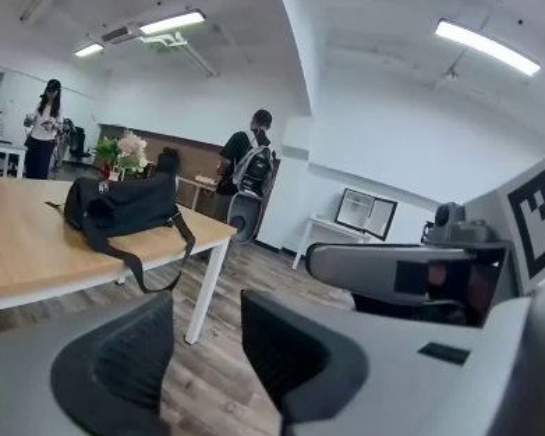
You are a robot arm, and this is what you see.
Seen from the camera, of the point at (296, 286) and the point at (266, 103) the further one is the point at (266, 103).
From the point at (113, 80) to the point at (180, 3) it is 3.65 m.
The camera sees the point at (265, 273) at a depth of 2.51 m.
A string stretched from the point at (59, 25) to the point at (265, 273) would measure 6.69 m.
The distance from the camera to the point at (113, 80) is 3.88 m.
The point at (392, 266) has a depth from the camera of 0.14 m.
As far as I can tell, the point at (180, 3) is 1.97 m from the camera.
The picture puts the point at (59, 25) at a depth of 1.88 m.
